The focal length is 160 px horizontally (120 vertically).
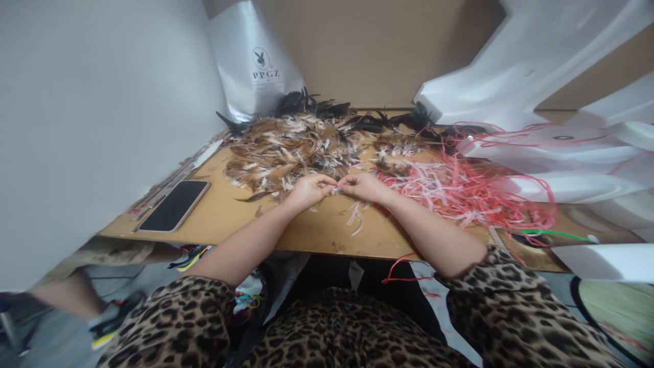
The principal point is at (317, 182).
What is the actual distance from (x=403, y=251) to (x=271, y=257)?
0.709 metres

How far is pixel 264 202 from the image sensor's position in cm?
37.3

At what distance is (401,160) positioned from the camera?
427 millimetres

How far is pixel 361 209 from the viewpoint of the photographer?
1.138 ft

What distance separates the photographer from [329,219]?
0.332 metres

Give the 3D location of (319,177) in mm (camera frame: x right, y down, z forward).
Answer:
(5, -14, 329)

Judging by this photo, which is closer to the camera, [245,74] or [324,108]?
[245,74]

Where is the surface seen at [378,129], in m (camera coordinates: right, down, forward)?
(0.217, -0.247, 0.569)

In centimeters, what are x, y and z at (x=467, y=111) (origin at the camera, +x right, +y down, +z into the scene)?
(52.0, -32.6, 55.9)

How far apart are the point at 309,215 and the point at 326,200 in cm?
5.9

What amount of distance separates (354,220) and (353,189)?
8.6 centimetres

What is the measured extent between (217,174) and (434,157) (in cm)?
60.6

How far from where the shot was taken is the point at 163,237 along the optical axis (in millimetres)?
316

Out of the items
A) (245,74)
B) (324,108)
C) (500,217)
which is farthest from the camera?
(324,108)

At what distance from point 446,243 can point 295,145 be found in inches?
14.48

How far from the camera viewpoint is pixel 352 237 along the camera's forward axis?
1.002ft

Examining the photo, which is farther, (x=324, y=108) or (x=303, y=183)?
(x=324, y=108)

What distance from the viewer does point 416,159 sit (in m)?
0.459

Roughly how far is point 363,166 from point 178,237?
0.466 metres

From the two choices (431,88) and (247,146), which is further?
(431,88)

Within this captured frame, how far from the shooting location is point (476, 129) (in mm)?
537

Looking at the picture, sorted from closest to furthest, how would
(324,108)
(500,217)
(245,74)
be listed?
(500,217)
(245,74)
(324,108)

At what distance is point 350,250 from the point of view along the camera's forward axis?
0.940 ft
